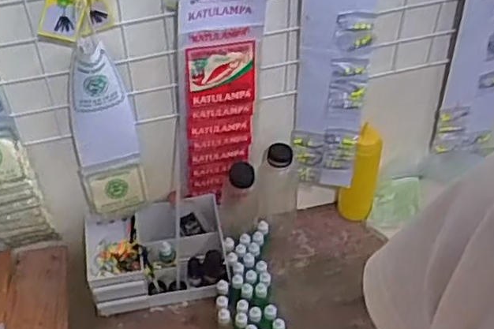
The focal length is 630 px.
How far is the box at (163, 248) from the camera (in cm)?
106.7
